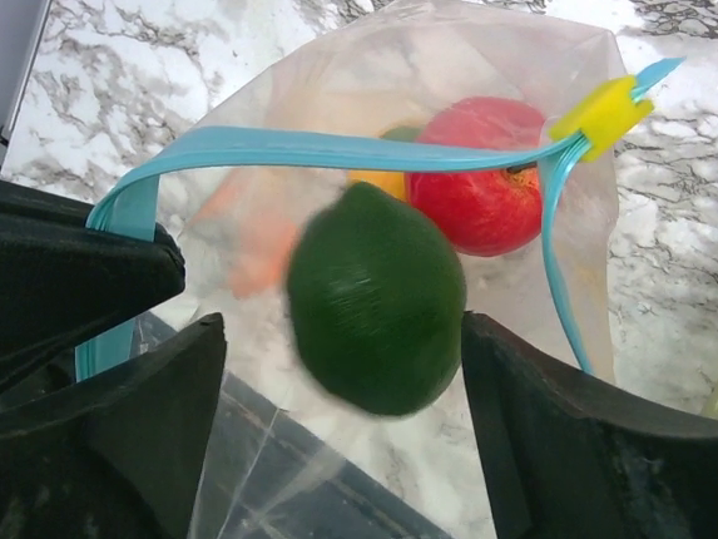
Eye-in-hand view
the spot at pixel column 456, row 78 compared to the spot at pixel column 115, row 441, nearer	The spot at pixel column 115, row 441
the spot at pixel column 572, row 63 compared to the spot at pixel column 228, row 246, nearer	The spot at pixel column 572, row 63
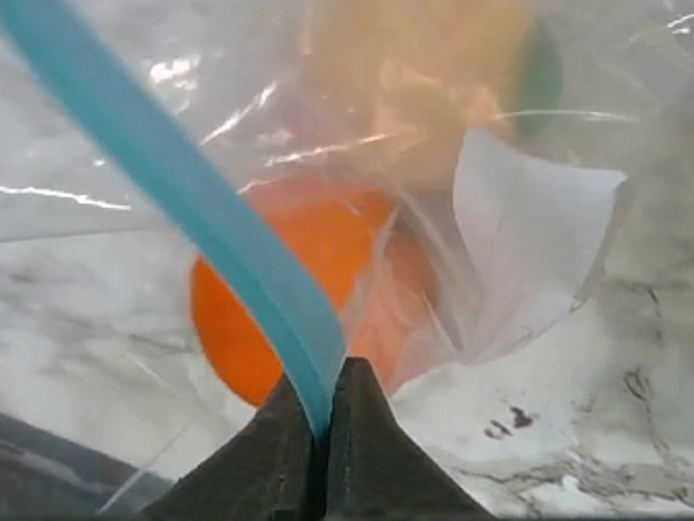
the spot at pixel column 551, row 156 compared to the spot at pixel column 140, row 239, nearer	The spot at pixel column 551, row 156
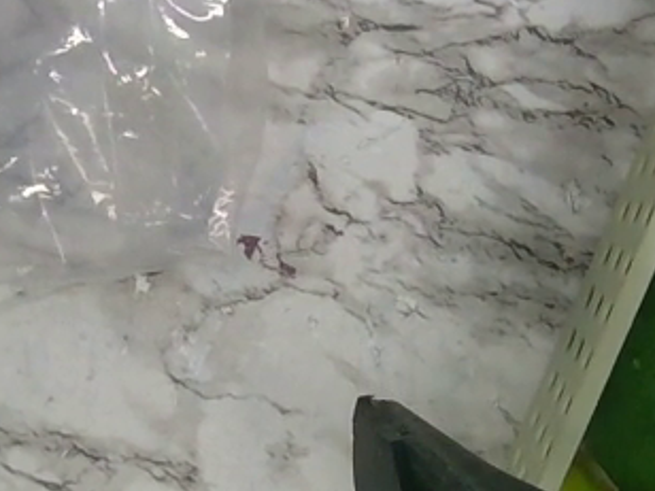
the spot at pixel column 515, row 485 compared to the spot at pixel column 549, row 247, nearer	The spot at pixel column 515, row 485
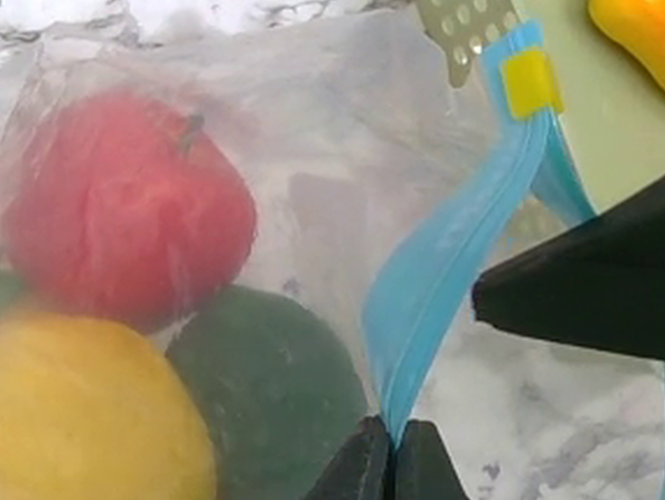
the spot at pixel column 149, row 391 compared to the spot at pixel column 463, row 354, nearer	The spot at pixel column 149, row 391
